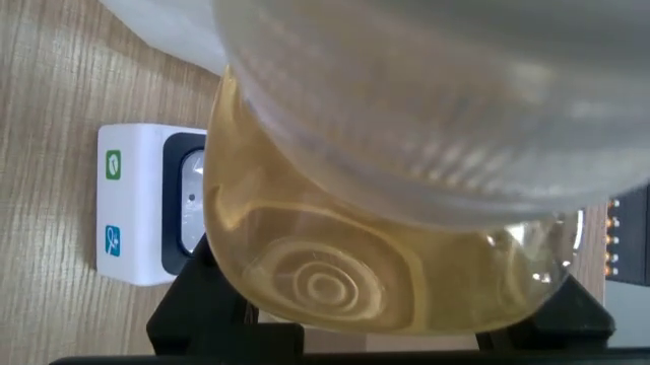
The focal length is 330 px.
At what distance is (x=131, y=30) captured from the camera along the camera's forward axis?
0.716 ft

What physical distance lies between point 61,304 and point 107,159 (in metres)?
0.089

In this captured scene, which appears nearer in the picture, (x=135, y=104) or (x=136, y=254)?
(x=136, y=254)

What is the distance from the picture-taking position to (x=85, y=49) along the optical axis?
7.84 inches

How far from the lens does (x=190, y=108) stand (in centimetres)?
25.5

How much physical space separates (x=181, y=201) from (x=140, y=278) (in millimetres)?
46

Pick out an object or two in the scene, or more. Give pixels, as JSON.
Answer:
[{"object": "bottle", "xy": [407, 152]}]

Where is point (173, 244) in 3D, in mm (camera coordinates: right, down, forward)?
(-85, 36, 186)

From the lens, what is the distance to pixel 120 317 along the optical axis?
218 millimetres

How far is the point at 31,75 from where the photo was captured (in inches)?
7.07

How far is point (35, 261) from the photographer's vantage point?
0.182m

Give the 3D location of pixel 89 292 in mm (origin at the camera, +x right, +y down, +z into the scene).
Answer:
(-145, 70, 203)

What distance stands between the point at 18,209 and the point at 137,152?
6.9 centimetres

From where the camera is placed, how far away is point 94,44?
0.203 m

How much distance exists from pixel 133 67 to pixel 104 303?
15.6cm

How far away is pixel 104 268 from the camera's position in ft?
0.640
